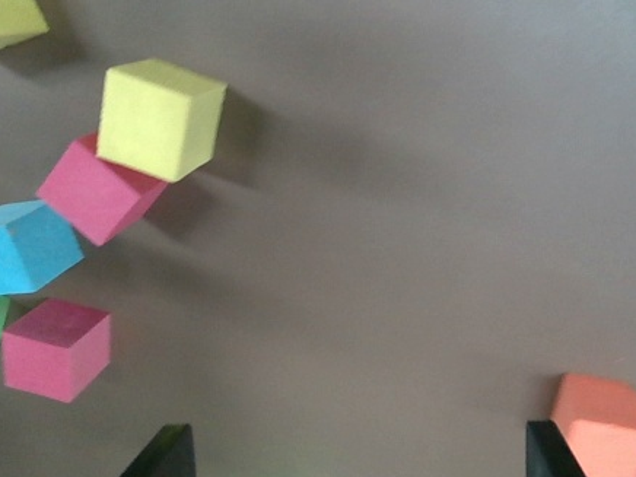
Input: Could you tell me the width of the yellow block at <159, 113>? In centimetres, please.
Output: 8
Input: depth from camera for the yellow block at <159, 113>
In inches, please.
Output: 15
